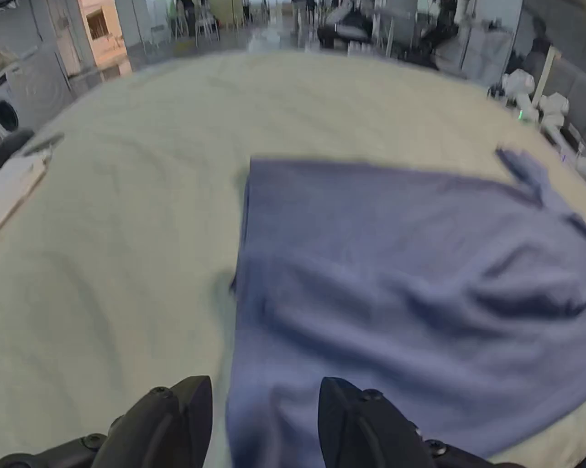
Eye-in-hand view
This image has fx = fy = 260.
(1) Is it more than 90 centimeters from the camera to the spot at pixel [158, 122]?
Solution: No
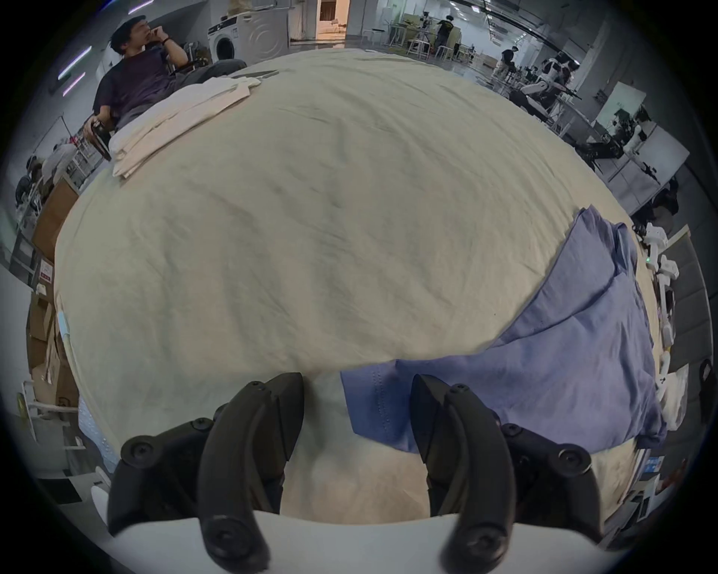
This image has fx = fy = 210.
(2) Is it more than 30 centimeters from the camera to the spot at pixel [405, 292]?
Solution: No
